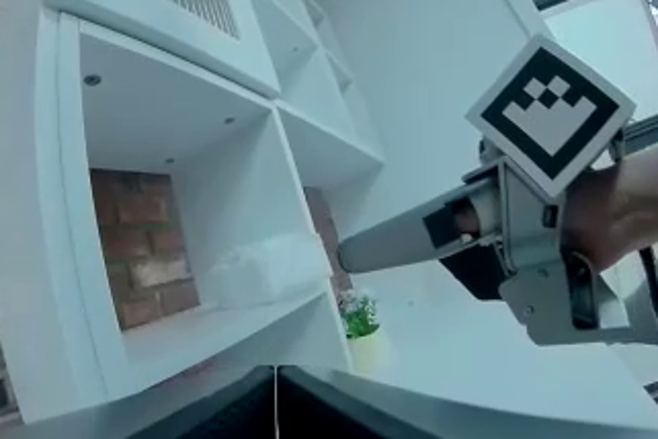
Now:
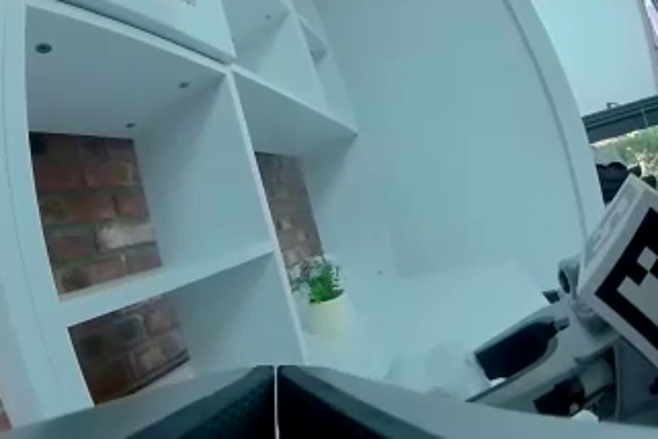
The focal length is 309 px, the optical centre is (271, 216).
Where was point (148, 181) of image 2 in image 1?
[186, 217]
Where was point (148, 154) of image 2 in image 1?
[186, 190]
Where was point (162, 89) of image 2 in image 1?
[207, 124]
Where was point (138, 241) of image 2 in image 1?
[172, 278]
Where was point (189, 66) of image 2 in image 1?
[236, 101]
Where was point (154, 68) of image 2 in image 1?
[202, 103]
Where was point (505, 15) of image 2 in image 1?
[520, 36]
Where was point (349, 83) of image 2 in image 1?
[372, 112]
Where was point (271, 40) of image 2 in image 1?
[300, 72]
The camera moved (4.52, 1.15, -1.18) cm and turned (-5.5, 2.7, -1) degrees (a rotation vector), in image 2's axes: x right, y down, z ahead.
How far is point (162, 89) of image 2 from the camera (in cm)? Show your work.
In image 1: (207, 124)
Lens distortion: too large to triangulate
Depth by eye ≈ 37.6 cm
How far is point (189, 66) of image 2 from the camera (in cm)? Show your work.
In image 1: (236, 101)
Lens distortion: too large to triangulate
Depth by eye ≈ 34.5 cm
